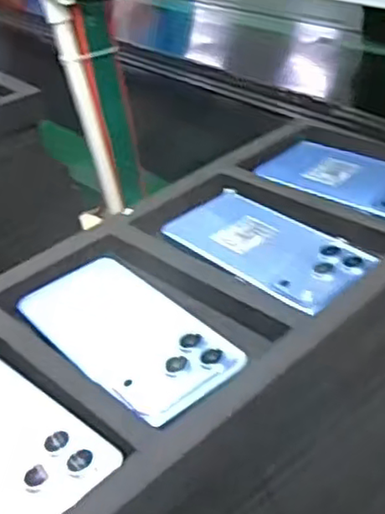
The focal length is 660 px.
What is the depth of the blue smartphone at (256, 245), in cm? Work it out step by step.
Opposite edges: (161, 228), (378, 263)
Actual span across the view ≈ 15.4 cm
Span in the image = √((378 - 161)² + (263 - 228)²) = 220 px
Distance = focal length × actual span / span in the image = 660 × 15.4 / 220 = 46.2 cm
